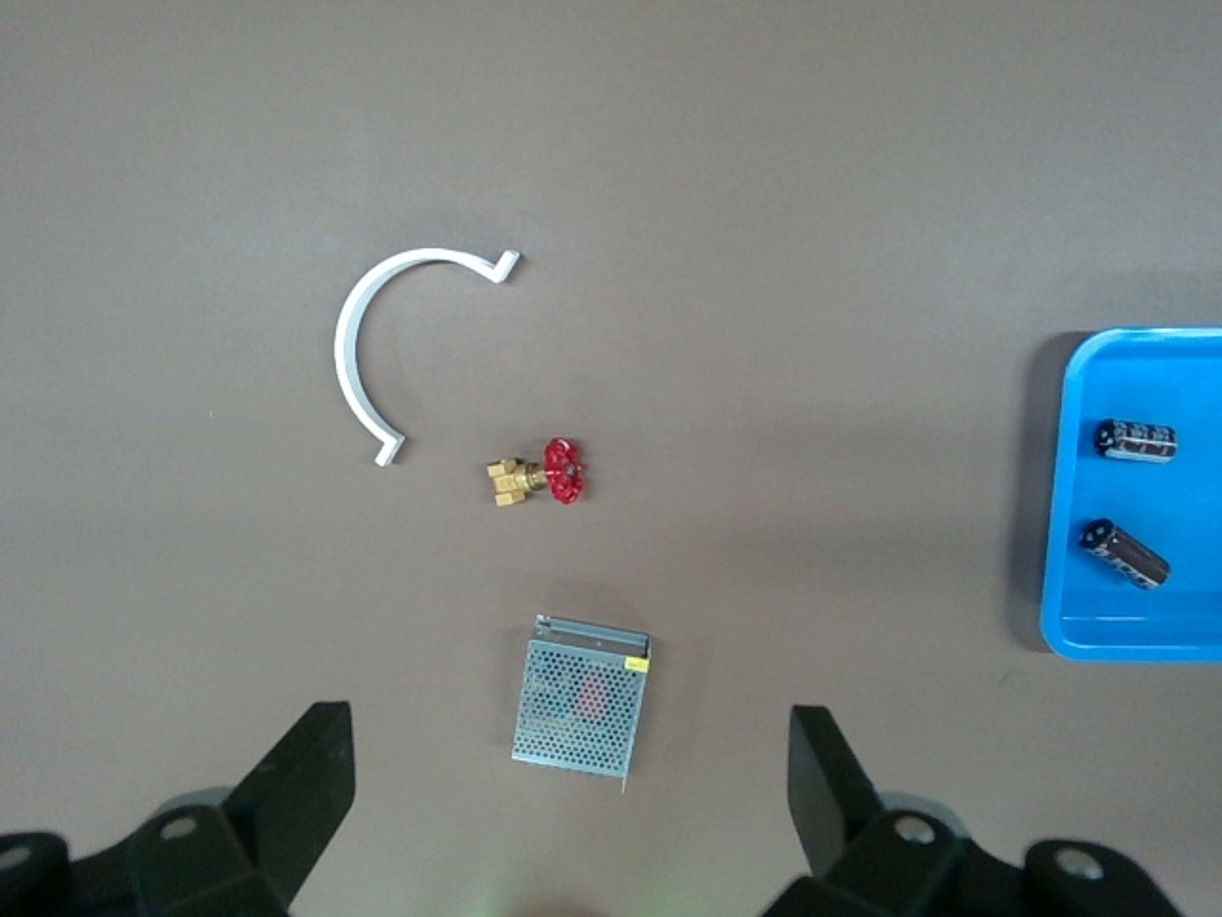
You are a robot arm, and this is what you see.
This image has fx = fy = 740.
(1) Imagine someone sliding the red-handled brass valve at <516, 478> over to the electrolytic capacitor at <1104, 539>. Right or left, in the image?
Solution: Right.
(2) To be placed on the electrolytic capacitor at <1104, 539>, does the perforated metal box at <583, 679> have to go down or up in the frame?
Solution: Up.
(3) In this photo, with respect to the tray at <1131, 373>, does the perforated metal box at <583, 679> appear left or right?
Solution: Left.
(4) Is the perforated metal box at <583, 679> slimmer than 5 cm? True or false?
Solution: False.
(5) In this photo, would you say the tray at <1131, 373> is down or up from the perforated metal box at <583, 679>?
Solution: Up.
